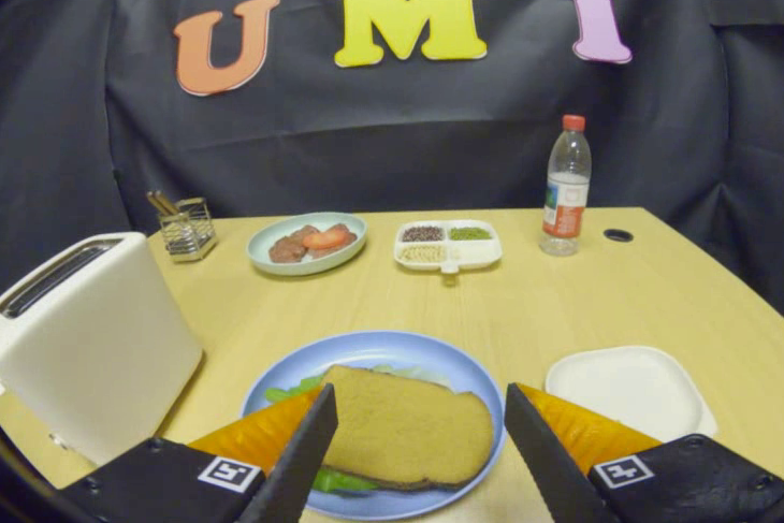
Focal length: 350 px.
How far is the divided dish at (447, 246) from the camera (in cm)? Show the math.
Physical size ≈ 17.0 cm
Opposite edges: (393, 248), (502, 248)
Apparent size = 502 - 393 = 109 px
Distance = focal length * physical size / apparent size = 350 * 17.0 / 109 = 54.6 cm
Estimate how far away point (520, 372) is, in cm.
30.0
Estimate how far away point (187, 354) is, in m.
0.264
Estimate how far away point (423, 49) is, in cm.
70.7
